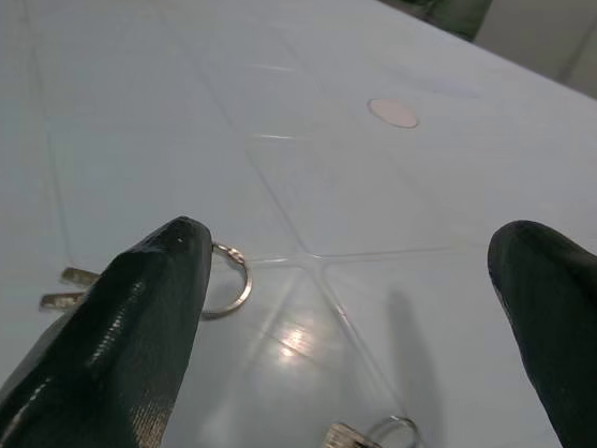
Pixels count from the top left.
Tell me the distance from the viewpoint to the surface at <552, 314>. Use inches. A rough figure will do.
About 3 in.

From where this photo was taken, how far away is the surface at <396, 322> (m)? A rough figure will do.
Approximately 0.21 m.

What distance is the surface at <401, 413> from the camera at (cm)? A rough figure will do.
Depth: 17 cm.

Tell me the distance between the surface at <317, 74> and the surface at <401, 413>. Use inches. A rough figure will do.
I get 12 in.

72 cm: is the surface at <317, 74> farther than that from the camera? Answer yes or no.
No.

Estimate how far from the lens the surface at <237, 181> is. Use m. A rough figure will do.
I'd say 0.25 m.

